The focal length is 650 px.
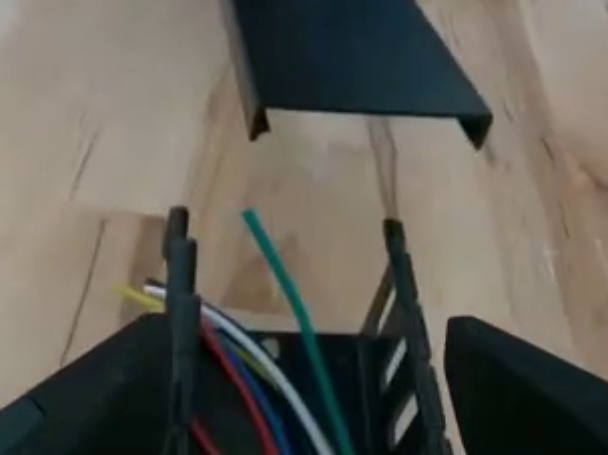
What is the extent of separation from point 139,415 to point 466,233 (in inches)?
6.15

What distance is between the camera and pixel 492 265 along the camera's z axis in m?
0.209

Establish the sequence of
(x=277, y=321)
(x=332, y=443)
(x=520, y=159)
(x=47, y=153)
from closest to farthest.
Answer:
(x=332, y=443) → (x=277, y=321) → (x=47, y=153) → (x=520, y=159)

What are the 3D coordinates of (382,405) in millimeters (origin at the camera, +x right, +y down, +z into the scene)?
(20, 45, 166)

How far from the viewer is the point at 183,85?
0.841ft

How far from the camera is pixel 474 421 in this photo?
0.096 m

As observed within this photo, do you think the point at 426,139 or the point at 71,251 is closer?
the point at 71,251

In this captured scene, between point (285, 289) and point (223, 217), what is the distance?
0.113 feet

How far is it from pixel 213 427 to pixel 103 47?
0.586 feet

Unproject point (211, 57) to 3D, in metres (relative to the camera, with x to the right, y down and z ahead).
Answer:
(-0.039, -0.072, 0.273)

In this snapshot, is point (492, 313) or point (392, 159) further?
point (392, 159)

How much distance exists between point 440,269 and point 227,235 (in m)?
0.067

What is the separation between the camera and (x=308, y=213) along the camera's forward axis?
0.215 metres

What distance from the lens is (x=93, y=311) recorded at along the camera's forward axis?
176 mm

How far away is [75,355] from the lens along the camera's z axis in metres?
0.166

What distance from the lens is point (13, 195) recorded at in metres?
0.202

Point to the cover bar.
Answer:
(312, 1)

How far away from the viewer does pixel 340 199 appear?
0.222 m
